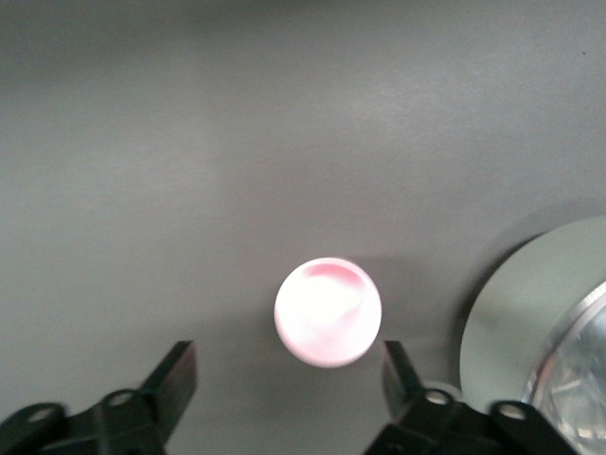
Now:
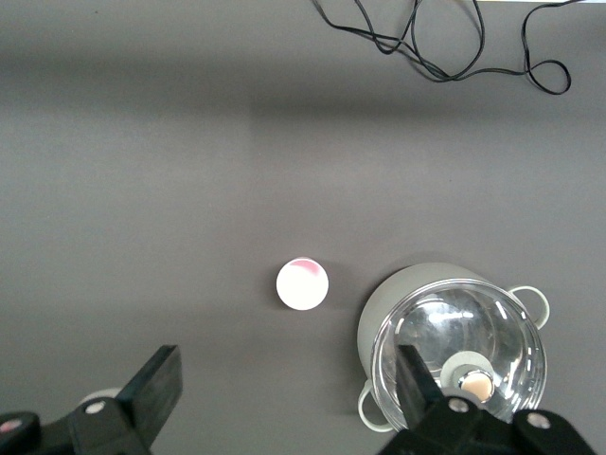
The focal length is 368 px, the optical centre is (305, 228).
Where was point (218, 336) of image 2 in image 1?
[215, 416]
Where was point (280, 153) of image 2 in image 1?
[253, 84]
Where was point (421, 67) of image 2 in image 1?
out of view
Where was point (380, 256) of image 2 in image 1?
[472, 229]
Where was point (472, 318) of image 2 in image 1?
out of view
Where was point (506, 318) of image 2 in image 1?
out of view
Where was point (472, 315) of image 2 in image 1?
out of view
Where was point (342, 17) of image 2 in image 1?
out of view
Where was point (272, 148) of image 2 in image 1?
[237, 80]
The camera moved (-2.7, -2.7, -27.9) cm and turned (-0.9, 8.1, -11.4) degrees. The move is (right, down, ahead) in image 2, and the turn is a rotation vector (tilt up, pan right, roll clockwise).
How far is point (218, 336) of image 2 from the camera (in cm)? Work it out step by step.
Match in image 1: (215, 416)
Lens distortion: small
With the camera's turn undone = (215, 416) rotated by (0.9, -8.1, 11.4) degrees = (121, 391)
Parallax in x = 121 - 218 = -97 px
Pixels from centre = 121 - 305 = -184 px
Depth = (focal length × move right - pixels from centre × move ahead) / parallax = (368 × (-2.7) - (-184) × (-27.9)) / (-97) = (-993.6 - 5133.6) / (-97) = -6127.2 / (-97) = 63.2 cm
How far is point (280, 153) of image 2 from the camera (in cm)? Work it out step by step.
Match in image 1: (253, 84)
Lens distortion: small
With the camera's turn undone = (253, 84) rotated by (0.9, -8.1, 11.4) degrees = (230, 61)
Parallax in y = 61 - 153 = -92 px
Pixels from centre = 61 - 228 = -167 px
Depth = (focal length × move down - pixels from centre × move ahead) / parallax = (368 × (-2.7) - (-167) × (-27.9)) / (-92) = (-993.6 - 4659.3) / (-92) = -5652.9 / (-92) = 61.4 cm
